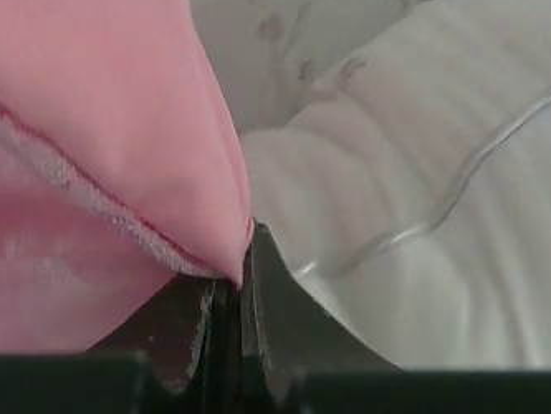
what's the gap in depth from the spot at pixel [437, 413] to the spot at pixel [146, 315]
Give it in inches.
2.1

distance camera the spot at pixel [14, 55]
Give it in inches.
4.0

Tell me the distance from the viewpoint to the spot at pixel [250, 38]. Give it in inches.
11.1

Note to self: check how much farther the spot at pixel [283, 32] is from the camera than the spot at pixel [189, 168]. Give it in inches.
6.8

